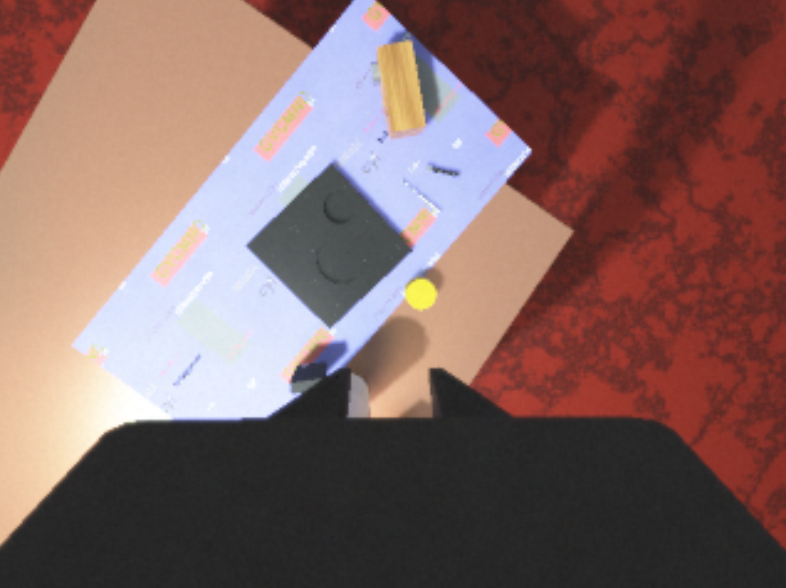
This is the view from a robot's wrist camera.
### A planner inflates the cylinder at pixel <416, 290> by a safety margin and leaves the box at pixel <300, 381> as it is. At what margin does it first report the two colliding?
11.1 cm

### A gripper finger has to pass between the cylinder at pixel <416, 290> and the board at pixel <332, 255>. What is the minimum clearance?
2.2 cm

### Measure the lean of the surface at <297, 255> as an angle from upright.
90°

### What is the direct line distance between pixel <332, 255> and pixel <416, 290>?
9.5 cm

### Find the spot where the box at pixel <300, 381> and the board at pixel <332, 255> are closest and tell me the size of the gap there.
3.8 cm

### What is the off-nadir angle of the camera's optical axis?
10°

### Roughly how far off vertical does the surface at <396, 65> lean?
89°

